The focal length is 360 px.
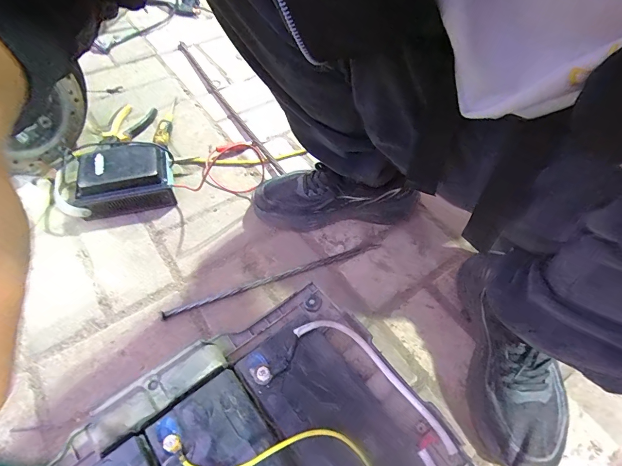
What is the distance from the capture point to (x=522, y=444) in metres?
0.388

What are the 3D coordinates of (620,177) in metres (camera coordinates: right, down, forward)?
(0.158, -0.028, 0.184)

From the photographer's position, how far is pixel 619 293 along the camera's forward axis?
0.641 feet

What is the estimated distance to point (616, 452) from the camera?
16.72 inches

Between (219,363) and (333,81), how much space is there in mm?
261

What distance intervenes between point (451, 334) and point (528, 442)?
14.7 cm

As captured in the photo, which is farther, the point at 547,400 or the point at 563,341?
the point at 547,400

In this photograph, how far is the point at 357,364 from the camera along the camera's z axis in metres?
0.321

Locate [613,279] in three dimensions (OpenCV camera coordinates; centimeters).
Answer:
(16.7, 2.6, 19.9)

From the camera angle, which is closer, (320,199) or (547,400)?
(547,400)

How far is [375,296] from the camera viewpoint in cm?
52.9

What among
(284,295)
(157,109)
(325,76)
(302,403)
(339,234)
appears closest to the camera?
(302,403)

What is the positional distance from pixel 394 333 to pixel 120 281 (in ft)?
1.318

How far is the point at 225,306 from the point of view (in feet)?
1.678

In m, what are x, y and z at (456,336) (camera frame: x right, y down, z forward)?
(0.201, 0.144, 0.501)

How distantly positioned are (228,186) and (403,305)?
1.181 feet

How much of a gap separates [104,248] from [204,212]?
0.528ft

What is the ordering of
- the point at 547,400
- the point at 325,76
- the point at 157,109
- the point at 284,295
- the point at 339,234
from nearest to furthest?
the point at 325,76 → the point at 547,400 → the point at 284,295 → the point at 339,234 → the point at 157,109

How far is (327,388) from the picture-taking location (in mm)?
287

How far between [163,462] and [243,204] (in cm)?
42.2

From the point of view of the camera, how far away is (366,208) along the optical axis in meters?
0.601

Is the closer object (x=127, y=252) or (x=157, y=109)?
(x=127, y=252)

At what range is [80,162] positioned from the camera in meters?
0.591
